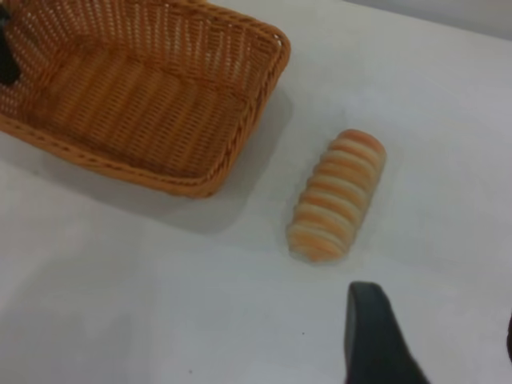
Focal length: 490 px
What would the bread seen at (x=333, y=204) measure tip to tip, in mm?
141mm.

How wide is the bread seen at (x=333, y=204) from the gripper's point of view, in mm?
60mm.

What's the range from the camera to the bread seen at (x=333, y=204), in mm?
449mm.

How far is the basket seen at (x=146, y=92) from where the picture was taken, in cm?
55.9cm.

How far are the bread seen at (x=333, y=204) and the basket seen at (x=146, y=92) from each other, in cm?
25.7cm.

